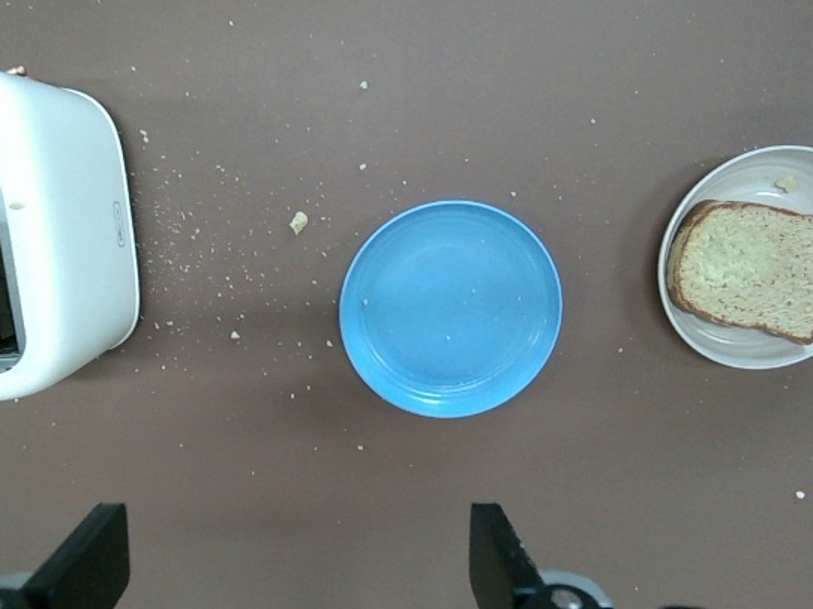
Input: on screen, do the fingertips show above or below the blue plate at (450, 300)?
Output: Below.
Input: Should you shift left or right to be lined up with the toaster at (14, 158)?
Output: Left.
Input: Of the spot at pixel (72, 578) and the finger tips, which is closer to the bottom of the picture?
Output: The spot at pixel (72, 578).
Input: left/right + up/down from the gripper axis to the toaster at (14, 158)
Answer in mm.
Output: 192 millimetres left, then 130 millimetres up.
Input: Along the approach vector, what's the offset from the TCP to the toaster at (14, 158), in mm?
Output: 207 millimetres.
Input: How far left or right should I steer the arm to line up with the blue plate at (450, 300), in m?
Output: 0.112 metres right.
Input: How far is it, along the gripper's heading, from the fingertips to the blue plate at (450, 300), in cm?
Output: 37.1 centimetres.
